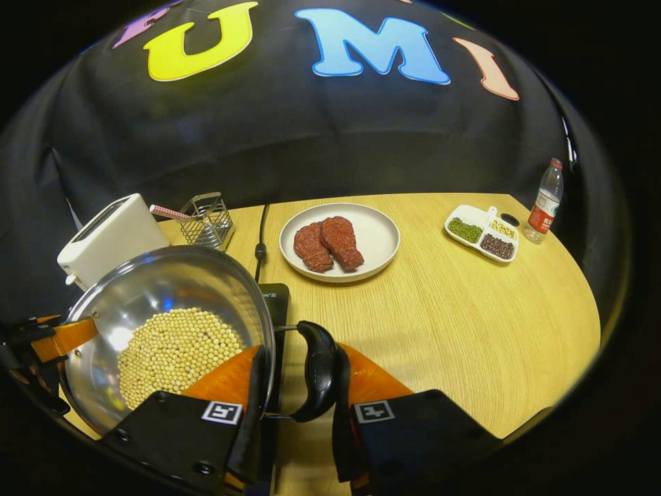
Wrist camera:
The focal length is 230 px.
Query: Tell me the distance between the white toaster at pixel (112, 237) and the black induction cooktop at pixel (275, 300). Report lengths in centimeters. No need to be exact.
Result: 29 centimeters.
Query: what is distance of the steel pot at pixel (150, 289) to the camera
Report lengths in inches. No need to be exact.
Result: 8 inches.
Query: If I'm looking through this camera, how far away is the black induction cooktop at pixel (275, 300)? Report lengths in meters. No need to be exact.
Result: 0.24 meters.
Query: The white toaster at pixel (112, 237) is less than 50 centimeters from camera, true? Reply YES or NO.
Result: YES.
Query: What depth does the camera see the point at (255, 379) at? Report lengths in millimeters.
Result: 88 millimeters.
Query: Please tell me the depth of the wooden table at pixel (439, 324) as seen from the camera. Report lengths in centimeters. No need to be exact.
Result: 25 centimeters.
